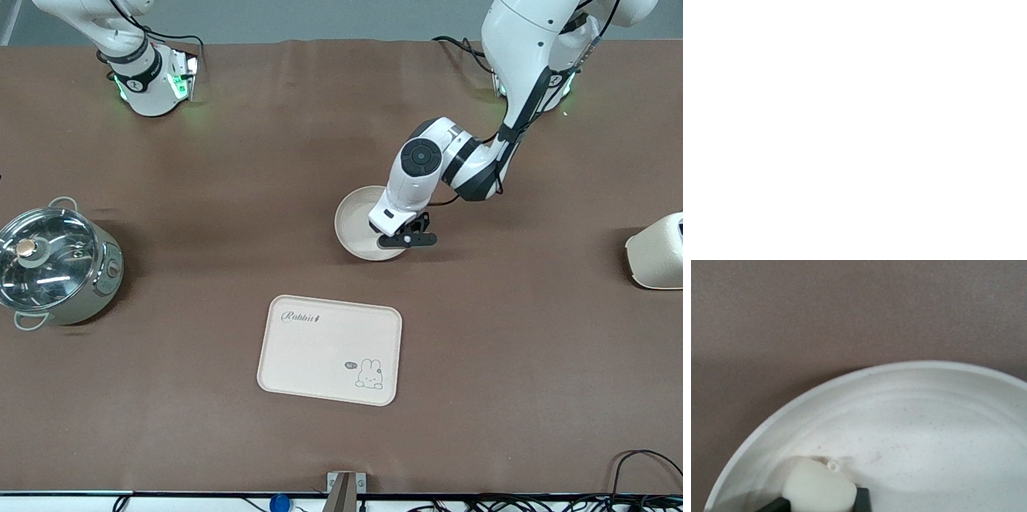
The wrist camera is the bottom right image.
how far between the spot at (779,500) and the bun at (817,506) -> Looks like 21 millimetres.
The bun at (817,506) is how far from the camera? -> 131 millimetres.
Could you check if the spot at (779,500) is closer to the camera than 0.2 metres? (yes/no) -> yes
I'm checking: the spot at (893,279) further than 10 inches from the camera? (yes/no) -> no
